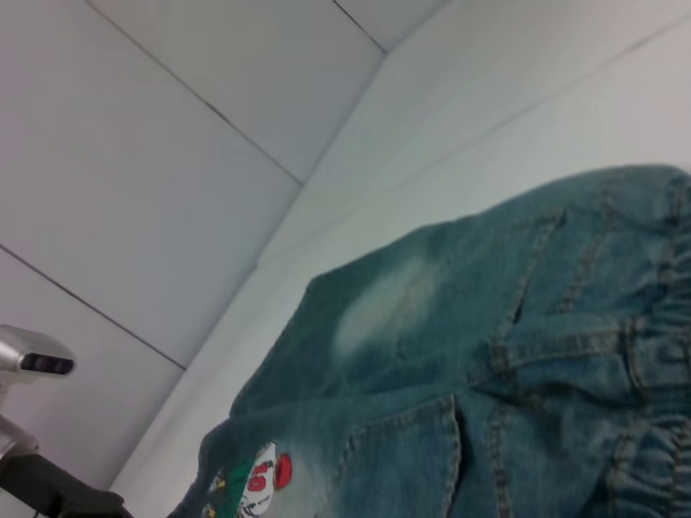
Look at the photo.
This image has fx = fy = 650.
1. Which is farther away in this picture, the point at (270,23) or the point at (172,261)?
point at (270,23)
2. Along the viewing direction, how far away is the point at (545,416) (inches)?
12.3
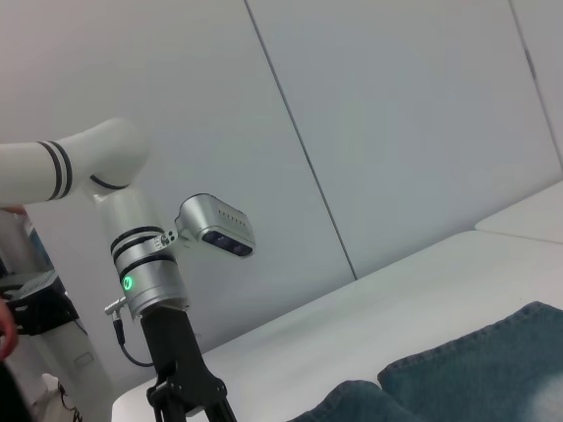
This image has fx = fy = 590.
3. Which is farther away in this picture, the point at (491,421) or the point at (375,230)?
point at (375,230)
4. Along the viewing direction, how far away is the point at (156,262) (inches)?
23.0
